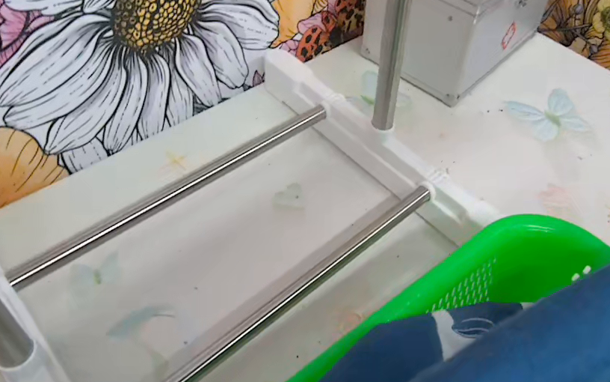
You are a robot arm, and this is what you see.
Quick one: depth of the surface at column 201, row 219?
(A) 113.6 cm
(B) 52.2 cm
B
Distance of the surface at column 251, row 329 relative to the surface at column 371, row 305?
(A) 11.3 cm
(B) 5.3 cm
A
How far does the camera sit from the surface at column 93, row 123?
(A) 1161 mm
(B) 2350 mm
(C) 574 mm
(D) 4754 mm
C
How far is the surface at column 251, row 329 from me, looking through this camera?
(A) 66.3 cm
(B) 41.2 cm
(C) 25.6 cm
B
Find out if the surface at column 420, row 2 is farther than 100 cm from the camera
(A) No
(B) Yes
A
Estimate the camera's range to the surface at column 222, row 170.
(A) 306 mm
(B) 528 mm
B
